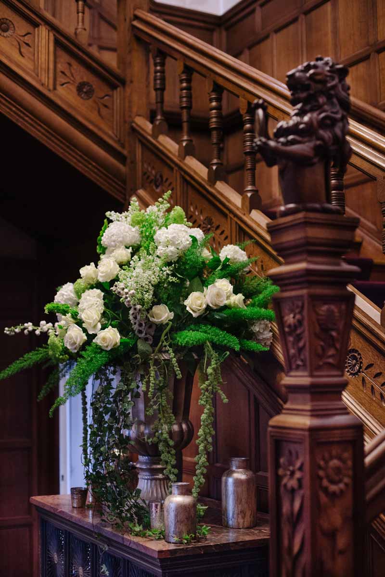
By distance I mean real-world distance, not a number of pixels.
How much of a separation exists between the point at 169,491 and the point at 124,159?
170 cm

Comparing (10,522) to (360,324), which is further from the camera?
(10,522)

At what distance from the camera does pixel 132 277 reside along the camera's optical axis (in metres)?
2.31

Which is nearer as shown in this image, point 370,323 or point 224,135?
point 370,323

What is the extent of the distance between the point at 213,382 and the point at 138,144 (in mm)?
1578

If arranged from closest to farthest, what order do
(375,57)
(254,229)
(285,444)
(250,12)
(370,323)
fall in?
(285,444)
(370,323)
(254,229)
(375,57)
(250,12)

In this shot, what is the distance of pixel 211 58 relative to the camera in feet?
9.80

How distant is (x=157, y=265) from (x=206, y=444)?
0.59 metres

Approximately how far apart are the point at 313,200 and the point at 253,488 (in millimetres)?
1304

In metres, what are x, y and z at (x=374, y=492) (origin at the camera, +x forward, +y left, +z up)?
(1.26, -0.32, -0.36)

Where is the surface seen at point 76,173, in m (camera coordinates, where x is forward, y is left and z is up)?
(3.34, 0.54, 0.54)

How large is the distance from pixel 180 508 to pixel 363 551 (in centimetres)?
92

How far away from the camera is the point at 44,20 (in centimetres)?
327

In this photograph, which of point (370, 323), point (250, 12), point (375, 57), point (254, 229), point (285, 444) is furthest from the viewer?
point (250, 12)

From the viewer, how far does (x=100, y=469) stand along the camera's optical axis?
7.83ft

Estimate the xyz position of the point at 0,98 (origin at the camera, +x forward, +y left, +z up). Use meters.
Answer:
(3.14, 0.84, 0.84)

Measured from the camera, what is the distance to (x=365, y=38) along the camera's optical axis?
416cm

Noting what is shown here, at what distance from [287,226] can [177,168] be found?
193cm

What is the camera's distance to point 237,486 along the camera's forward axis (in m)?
2.27

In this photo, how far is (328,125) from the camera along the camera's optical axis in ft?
4.12

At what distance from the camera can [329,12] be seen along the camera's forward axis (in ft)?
14.5

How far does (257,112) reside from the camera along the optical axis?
50.1 inches

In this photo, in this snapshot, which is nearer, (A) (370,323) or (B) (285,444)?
(B) (285,444)
